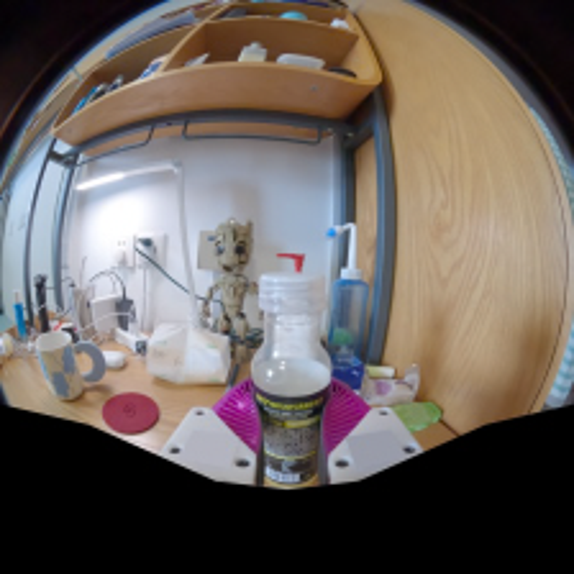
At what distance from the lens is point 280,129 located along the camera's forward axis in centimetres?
44.2

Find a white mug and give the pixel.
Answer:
[62, 362]

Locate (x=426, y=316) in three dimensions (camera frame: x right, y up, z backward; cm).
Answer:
(20.0, -4.5, -27.8)

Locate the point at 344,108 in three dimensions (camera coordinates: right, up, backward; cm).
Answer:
(11.9, 37.3, -34.8)

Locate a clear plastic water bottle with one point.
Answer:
[290,385]

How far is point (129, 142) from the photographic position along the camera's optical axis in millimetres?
377

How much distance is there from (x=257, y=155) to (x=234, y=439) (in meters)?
0.577

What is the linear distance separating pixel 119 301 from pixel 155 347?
20.9 cm

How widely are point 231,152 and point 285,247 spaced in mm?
285

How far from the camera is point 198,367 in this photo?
299 millimetres

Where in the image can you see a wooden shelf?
(219, 98)

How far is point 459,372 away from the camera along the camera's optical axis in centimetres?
19.9

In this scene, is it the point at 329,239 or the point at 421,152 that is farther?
the point at 329,239

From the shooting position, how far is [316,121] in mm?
378

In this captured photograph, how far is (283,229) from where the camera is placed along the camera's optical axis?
0.530 meters

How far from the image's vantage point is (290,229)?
1.748ft

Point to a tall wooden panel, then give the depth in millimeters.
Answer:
(475, 231), 185 millimeters

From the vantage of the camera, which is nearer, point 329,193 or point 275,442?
point 275,442

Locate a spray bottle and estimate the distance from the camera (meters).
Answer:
(347,288), 0.388 meters

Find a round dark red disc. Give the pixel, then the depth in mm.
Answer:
(131, 411), 197 mm

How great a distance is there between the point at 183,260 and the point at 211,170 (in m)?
0.233

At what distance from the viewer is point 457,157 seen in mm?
187

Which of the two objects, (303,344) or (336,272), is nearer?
(303,344)
